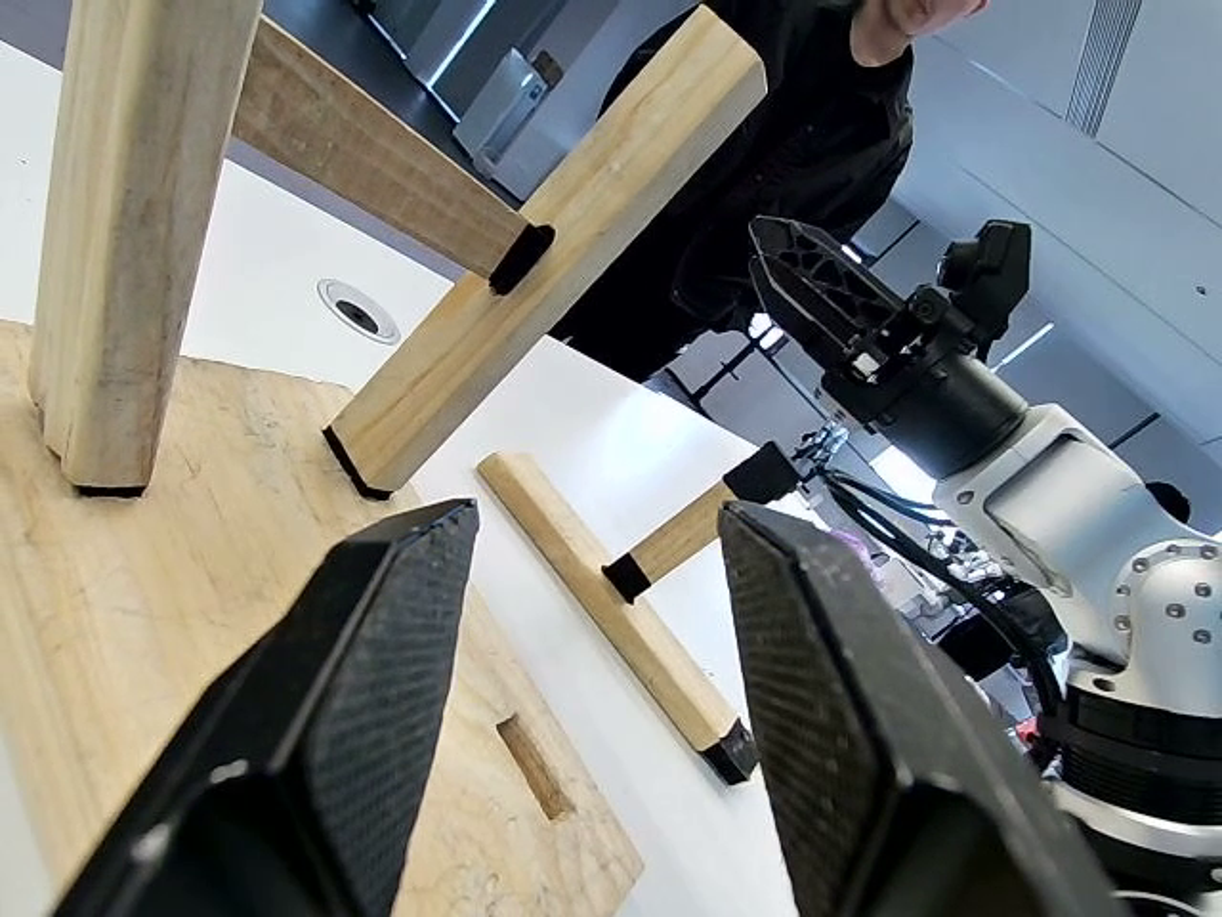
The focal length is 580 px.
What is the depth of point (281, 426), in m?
0.22
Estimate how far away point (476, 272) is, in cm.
19.8
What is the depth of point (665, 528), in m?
0.34
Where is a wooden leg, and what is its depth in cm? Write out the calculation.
Position in the image: (694, 94)
Edge pixels: (354, 478), (741, 40)
Size in pixels = sqrt((741 - 354)**2 + (478 - 40)**2) = 584 px
Real size ~ 21.1 cm
Depth = focal length * real size / size in pixels = 580 * 21.1 / 584 = 21.0 cm
